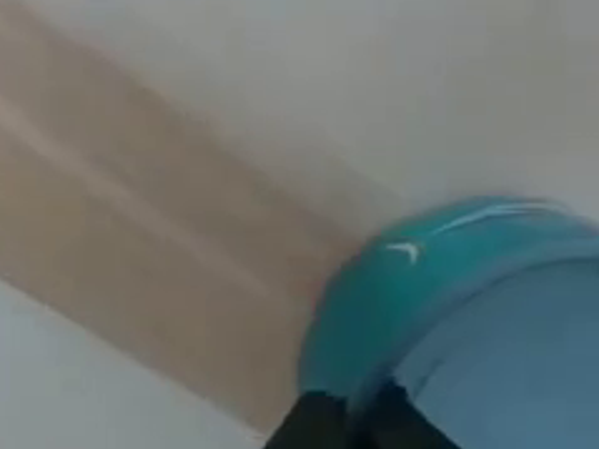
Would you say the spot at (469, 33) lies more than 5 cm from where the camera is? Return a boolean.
true
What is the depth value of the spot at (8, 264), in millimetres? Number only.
126
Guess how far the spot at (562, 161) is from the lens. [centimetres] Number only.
13
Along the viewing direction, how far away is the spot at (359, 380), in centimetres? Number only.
11
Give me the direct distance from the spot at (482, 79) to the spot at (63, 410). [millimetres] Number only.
84
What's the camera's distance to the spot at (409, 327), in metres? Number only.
0.11
